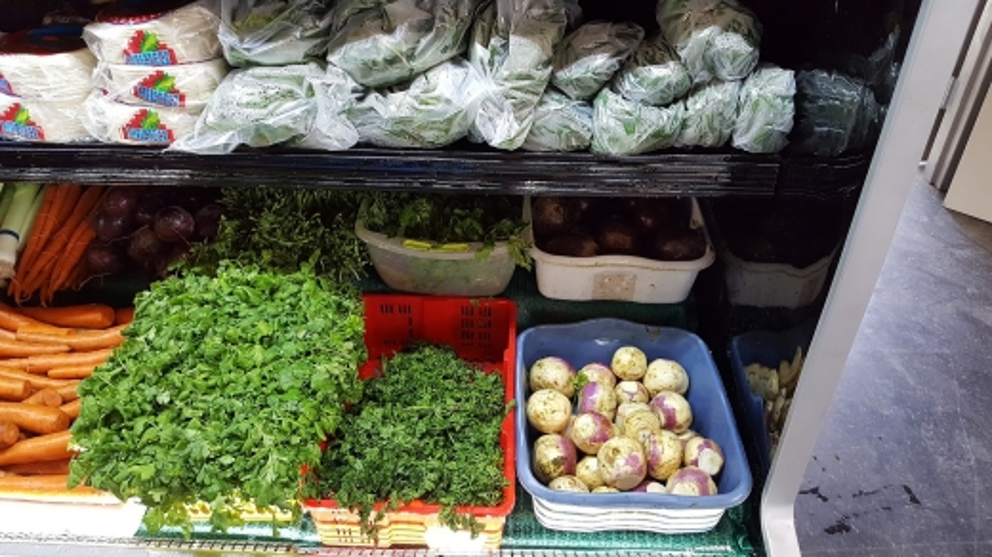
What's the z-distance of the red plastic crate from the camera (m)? about 1.80m
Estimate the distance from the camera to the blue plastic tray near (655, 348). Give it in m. about 1.72m
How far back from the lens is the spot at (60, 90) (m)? about 1.33m
